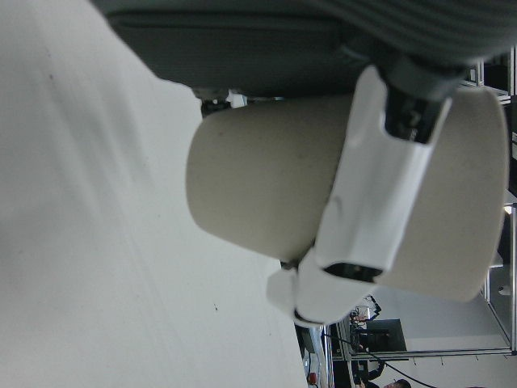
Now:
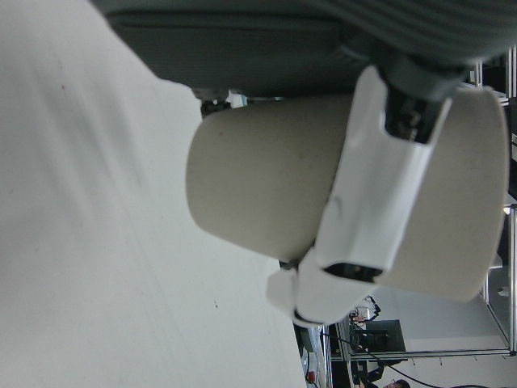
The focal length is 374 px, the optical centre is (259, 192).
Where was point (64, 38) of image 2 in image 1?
[54, 27]
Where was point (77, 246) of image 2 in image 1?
[67, 247]
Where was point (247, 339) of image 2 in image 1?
[248, 342]
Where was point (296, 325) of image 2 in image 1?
[297, 325]
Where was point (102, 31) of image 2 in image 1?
[95, 21]
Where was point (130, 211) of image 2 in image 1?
[125, 210]
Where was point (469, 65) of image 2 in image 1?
on the gripper
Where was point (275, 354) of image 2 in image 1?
[276, 356]
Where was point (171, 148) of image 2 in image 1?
[169, 145]
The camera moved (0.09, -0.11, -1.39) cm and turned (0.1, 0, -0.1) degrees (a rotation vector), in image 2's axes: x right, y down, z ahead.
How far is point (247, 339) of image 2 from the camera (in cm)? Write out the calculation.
In image 1: (248, 342)
Lens distortion: small
Without the rotation = (248, 342) rotated by (-0.1, 0, 0.1) degrees = (248, 343)
Shift in y = 343 − 339 = 4 px, too small to triangulate
Estimated depth ≈ 53.0 cm
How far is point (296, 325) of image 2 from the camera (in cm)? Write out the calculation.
In image 1: (297, 325)
Lens distortion: small
Without the rotation = (297, 325) rotated by (-0.1, 0, 0.1) degrees = (297, 326)
Shift in x = 297 − 296 = 1 px, too small to triangulate
Estimated depth ≈ 90.8 cm
